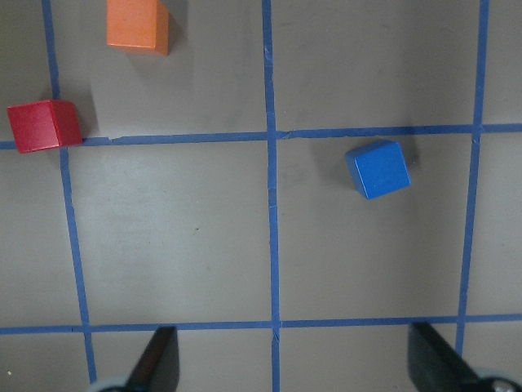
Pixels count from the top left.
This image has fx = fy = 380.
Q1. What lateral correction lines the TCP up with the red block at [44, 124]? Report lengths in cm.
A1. 23.9 centimetres to the left.

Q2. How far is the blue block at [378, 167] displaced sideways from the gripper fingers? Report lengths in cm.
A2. 10.8 centimetres to the right.

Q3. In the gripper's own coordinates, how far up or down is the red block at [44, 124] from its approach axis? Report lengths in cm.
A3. 10.5 centimetres up.

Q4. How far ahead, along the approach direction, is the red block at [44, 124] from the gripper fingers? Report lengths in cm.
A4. Roughly 24.4 centimetres.

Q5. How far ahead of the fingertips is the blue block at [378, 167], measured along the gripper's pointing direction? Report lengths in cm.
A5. Roughly 24.5 centimetres.

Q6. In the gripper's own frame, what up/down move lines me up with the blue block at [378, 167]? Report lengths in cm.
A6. 6.1 centimetres up.

